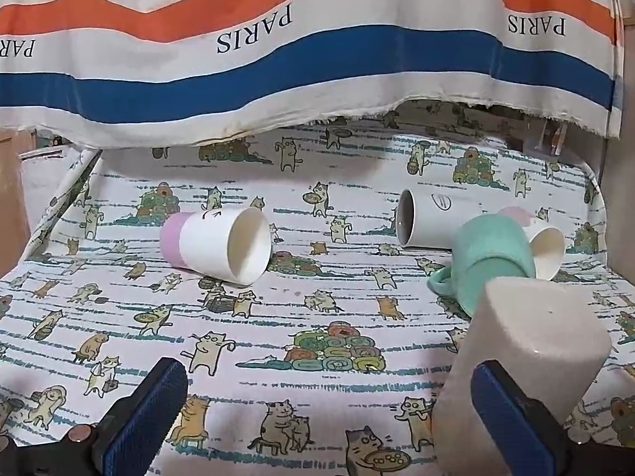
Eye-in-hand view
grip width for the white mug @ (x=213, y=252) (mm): 68
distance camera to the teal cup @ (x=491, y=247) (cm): 27
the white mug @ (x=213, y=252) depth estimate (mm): 305
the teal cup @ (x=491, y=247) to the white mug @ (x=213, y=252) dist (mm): 253
